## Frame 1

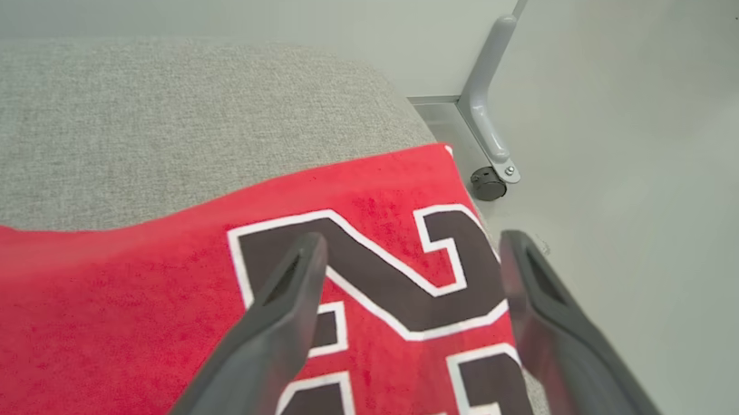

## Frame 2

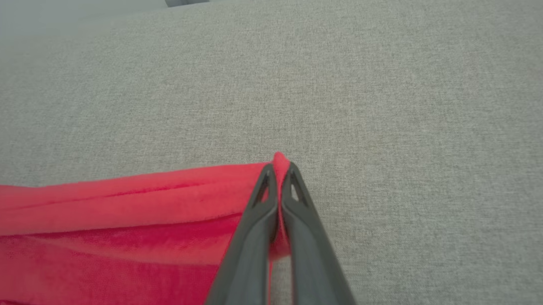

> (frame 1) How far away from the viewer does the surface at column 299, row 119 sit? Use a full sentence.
The depth of the surface at column 299, row 119 is 28 centimetres.
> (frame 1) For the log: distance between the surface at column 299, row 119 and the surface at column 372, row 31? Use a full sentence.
The vector from the surface at column 299, row 119 to the surface at column 372, row 31 has a length of 42 centimetres.
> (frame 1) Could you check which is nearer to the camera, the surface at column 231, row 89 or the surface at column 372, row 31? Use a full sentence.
Weighing the surface at column 231, row 89 against the surface at column 372, row 31 for camera distance, the nearer is the surface at column 231, row 89.
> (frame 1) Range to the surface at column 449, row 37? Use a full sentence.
The z-distance from the camera to the surface at column 449, row 37 is 71 centimetres.
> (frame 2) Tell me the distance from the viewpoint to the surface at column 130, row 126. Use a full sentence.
From where the picture was taken, the surface at column 130, row 126 is about 22 centimetres away.
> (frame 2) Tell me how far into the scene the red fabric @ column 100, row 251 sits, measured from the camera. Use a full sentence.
Measured from the camera, the red fabric @ column 100, row 251 is 17 centimetres away.
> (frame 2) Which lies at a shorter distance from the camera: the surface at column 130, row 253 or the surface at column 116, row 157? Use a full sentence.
In the comparison between the surface at column 130, row 253 and the surface at column 116, row 157, the closer to the camera is the surface at column 130, row 253.
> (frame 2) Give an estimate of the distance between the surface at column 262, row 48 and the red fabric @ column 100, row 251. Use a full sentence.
A straight line from the surface at column 262, row 48 to the red fabric @ column 100, row 251 would be 22 centimetres long.
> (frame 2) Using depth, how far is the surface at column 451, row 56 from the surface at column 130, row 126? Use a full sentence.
The actual distance between the surface at column 451, row 56 and the surface at column 130, row 126 is close to 29 centimetres.
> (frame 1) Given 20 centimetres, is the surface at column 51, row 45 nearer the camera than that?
No.
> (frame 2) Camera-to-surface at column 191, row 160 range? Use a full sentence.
In camera coordinates, the surface at column 191, row 160 has a depth of 19 centimetres.
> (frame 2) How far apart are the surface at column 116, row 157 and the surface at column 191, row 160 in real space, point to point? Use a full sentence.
The distance from the surface at column 116, row 157 to the surface at column 191, row 160 is 7 centimetres.
